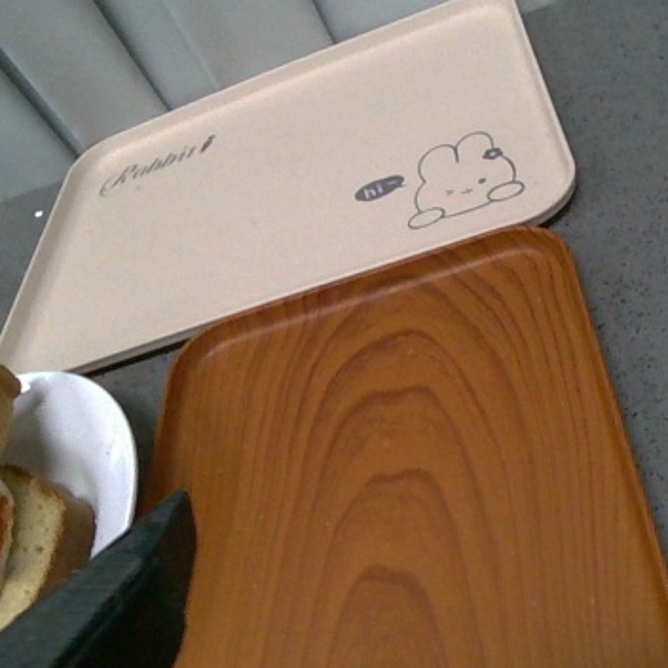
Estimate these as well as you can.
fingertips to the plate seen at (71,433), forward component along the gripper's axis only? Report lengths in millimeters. 234mm along the approach axis.
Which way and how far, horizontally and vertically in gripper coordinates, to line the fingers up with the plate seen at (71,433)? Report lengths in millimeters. Go 183mm left and 166mm down.
